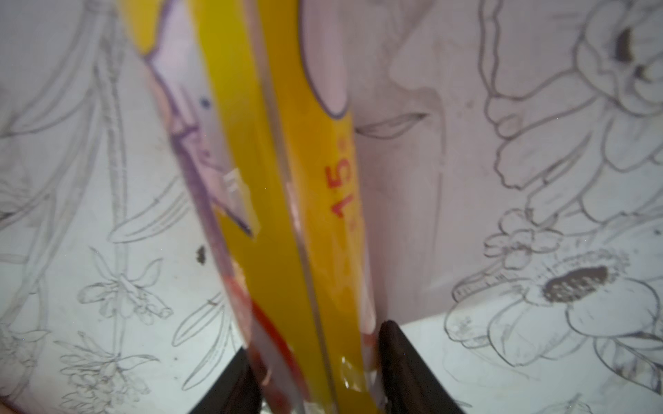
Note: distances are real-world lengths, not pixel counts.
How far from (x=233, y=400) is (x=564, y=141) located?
12.1 cm

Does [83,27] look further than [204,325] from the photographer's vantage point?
No

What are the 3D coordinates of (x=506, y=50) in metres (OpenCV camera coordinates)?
(0.051, -0.040, 0.066)

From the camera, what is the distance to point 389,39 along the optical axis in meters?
0.066

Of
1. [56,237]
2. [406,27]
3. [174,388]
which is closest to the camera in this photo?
[406,27]

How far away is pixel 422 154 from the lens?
0.249 feet

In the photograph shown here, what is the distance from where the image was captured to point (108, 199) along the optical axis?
85 mm

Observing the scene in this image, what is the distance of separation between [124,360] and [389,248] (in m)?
0.137

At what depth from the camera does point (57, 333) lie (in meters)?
0.109

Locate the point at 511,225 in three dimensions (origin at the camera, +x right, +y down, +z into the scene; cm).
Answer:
(6.6, 0.7, 8.3)

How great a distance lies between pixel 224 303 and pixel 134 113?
0.242 feet

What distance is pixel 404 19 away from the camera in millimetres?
64

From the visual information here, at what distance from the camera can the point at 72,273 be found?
97mm

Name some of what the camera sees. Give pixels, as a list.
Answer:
- roll (287, 179)

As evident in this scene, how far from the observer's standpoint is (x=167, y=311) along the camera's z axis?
0.335 ft

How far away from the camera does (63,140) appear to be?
0.257 ft

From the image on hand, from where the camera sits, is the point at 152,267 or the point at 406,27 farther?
the point at 152,267

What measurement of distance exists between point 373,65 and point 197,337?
0.412 ft
